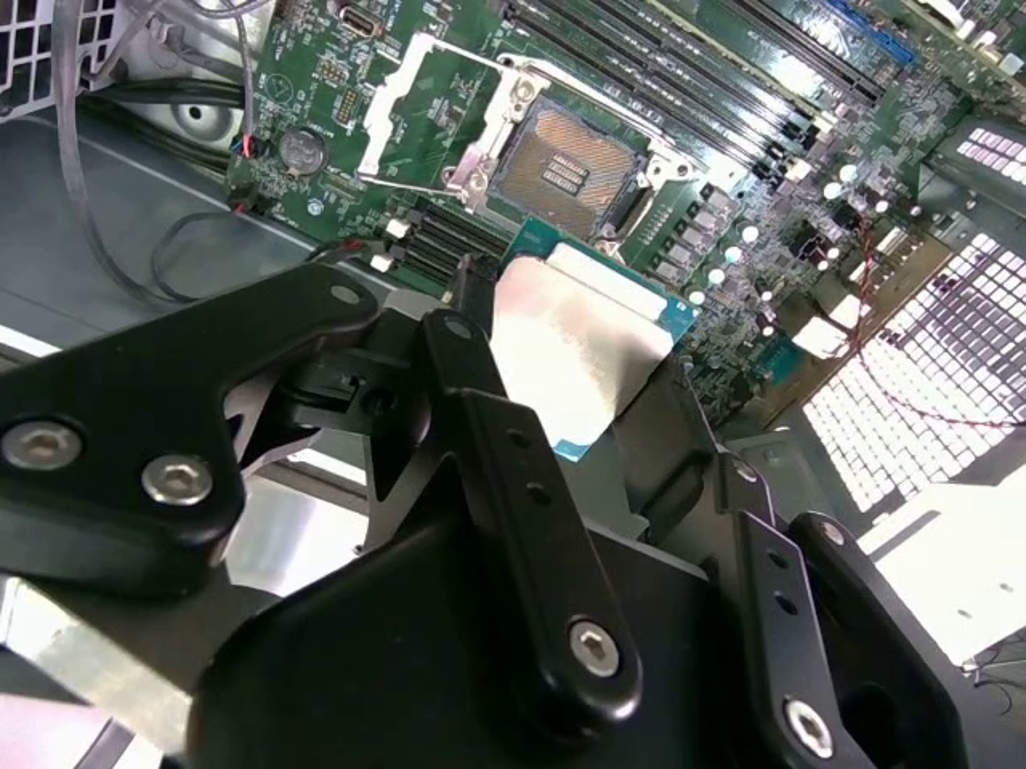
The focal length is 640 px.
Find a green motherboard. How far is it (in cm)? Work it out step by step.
Location: (722, 144)
Opposite edges: (265, 210), (916, 210)
Span in the image = 916 - 265 = 651 px
Physical span ≈ 31.7 cm
Depth = focal length * physical span / span in the image = 640 * 31.7 / 651 = 31.2 cm
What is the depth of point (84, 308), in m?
0.217
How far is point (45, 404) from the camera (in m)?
0.063
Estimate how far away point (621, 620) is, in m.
0.068
